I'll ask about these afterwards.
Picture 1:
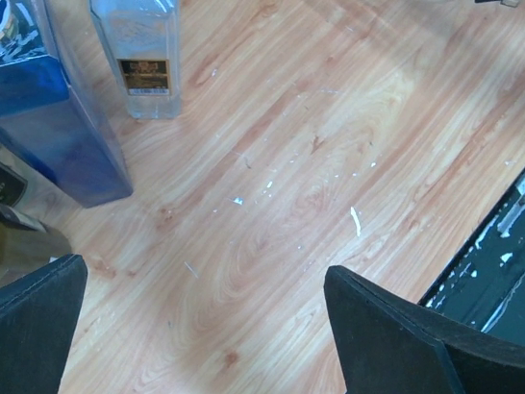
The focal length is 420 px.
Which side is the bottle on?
left
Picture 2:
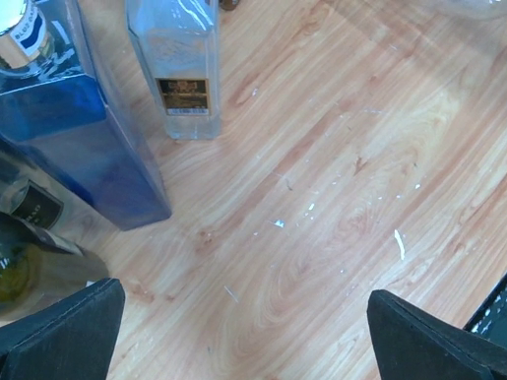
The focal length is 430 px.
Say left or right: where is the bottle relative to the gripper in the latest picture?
left
